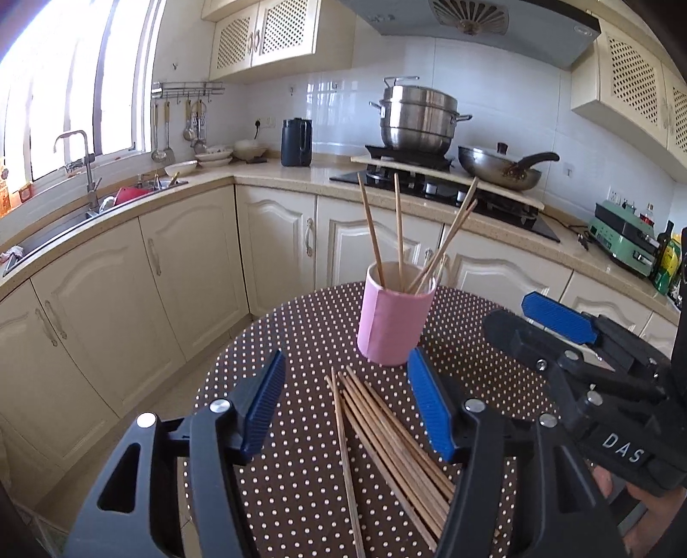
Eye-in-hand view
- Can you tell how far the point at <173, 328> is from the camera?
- 89.1cm
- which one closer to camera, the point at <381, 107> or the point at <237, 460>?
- the point at <237, 460>
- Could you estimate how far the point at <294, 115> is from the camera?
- 129.8cm
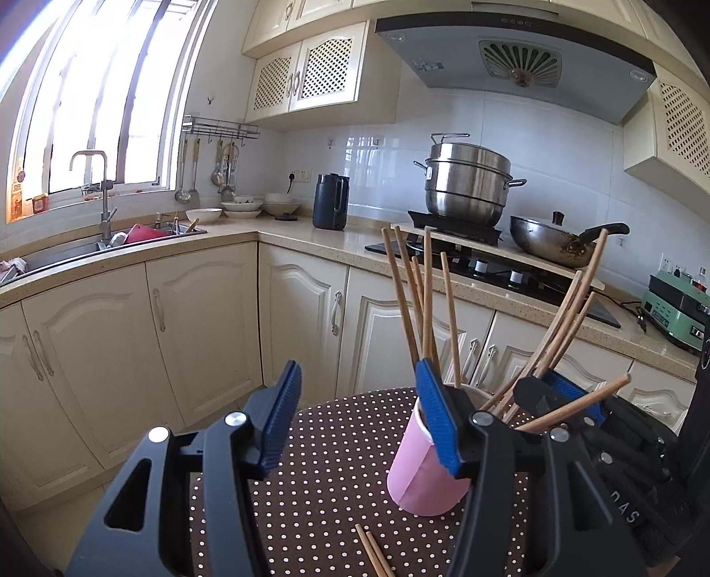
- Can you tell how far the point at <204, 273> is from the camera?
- 76.7cm
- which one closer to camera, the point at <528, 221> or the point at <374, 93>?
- the point at <528, 221>
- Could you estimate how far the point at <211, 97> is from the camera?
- 95.9cm
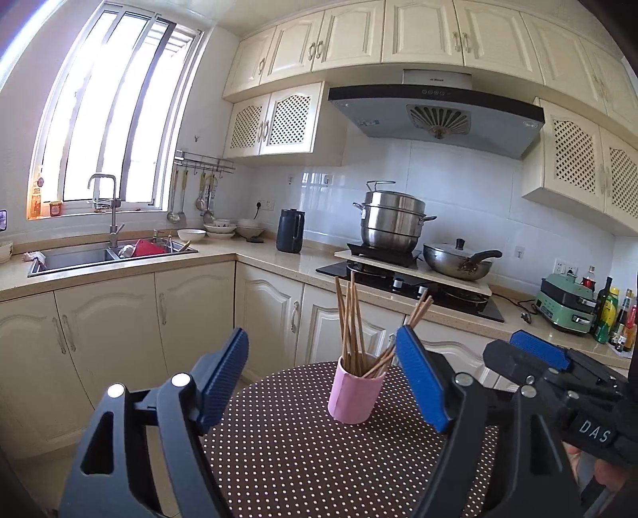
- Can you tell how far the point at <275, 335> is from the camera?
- 106.5cm
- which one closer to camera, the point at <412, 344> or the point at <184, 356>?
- the point at <412, 344>
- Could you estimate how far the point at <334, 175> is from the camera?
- 144.6cm
